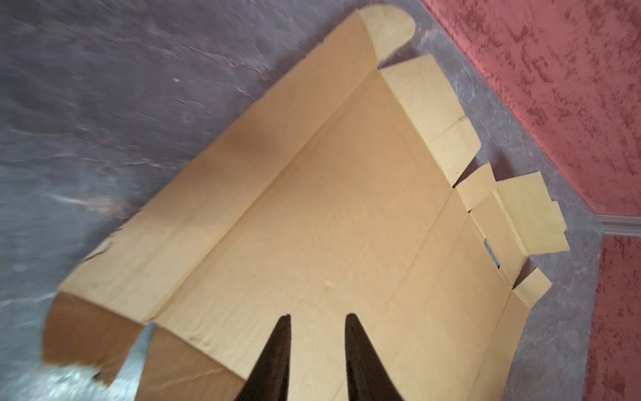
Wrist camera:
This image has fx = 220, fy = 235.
Query: Along the viewing direction, how far away is point (x=434, y=196), in centimeters? Number only.
Result: 26.6
Query: So which is further, point (x=334, y=149) or point (x=216, y=122)?
Result: point (x=334, y=149)
Query: If I'm looking through this camera, how far away is point (x=107, y=40), in centimeters? Number only.
Result: 13.2
Query: Depth-wise, which is further back, point (x=414, y=260) or point (x=481, y=156)?
Result: point (x=481, y=156)
Query: What's the distance to point (x=226, y=151) from the camera position, in centimeters? Number only.
Result: 16.2
